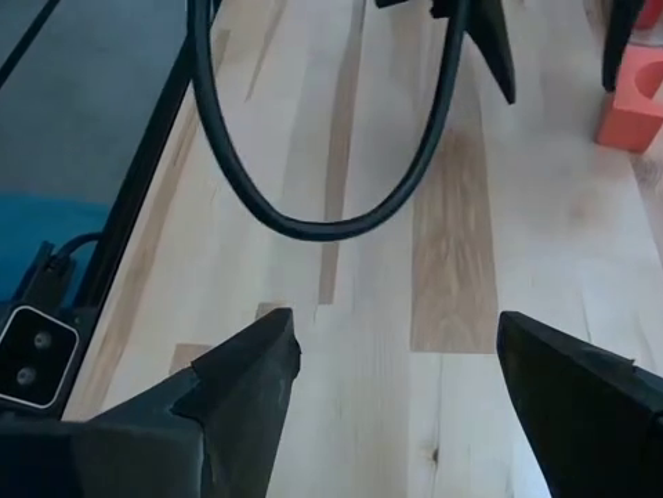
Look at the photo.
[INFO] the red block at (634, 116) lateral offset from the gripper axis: Right: 15.0 cm.
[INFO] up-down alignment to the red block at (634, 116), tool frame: Up: 3.7 cm.
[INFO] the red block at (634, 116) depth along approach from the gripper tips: 17.7 cm.
